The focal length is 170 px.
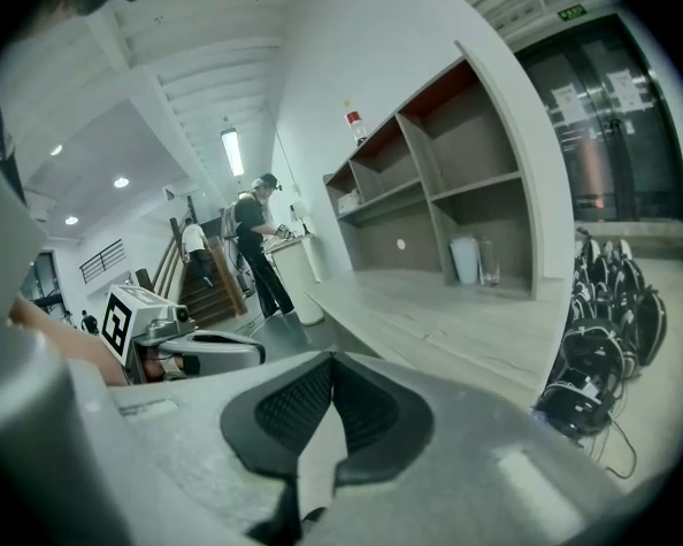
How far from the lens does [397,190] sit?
0.53 m

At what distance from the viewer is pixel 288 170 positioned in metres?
1.85

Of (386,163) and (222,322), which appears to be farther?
(222,322)

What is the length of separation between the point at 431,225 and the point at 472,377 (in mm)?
544

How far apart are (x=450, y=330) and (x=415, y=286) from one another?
10.76 inches

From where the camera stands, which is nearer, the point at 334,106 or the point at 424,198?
the point at 424,198

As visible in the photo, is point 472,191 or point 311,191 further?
point 311,191

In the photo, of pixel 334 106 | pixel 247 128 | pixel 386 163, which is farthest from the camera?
pixel 247 128

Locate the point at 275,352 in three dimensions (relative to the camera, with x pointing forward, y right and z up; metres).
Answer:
(1.256, -0.517, -0.632)

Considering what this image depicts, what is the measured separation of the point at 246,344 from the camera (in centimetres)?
16.1

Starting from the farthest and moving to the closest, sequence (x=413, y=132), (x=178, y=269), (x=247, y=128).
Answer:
1. (x=178, y=269)
2. (x=247, y=128)
3. (x=413, y=132)

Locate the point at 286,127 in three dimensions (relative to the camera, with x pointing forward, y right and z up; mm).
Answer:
(1399, -550, 1496)

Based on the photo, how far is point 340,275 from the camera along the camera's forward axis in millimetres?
1090

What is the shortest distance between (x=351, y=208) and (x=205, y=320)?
297.2 cm

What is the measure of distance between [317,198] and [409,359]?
1.43 metres

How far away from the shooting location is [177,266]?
9.972 ft

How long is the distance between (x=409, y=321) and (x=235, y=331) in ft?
7.04

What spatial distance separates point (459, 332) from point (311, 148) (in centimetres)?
148.6

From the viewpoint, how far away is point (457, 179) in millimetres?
445

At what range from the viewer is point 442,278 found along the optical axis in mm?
577

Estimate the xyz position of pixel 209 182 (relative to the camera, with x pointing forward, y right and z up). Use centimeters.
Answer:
(247.5, -241.8, 166.2)

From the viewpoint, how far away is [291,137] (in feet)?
4.60

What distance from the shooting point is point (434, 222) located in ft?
1.52
